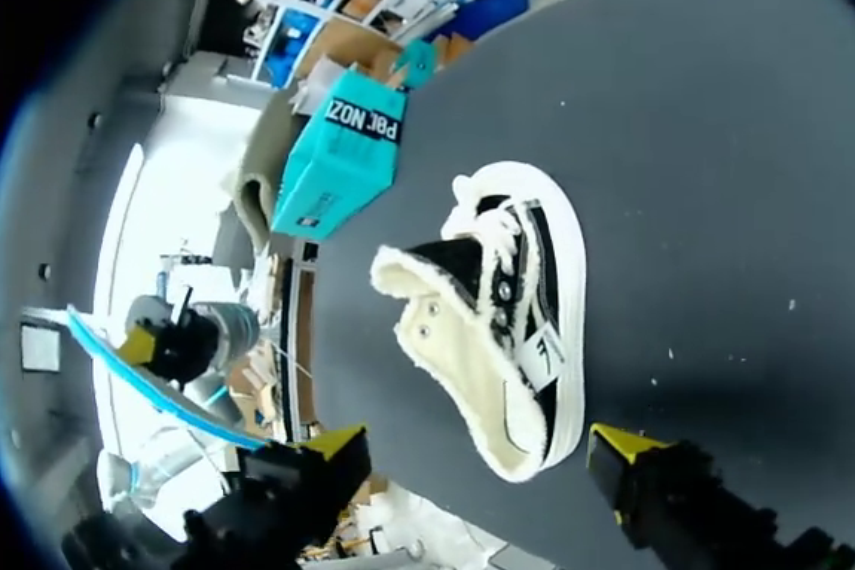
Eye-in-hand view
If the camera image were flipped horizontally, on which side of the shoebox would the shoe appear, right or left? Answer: left
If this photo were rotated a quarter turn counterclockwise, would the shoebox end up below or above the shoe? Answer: below
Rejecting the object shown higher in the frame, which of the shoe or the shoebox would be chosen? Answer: the shoe
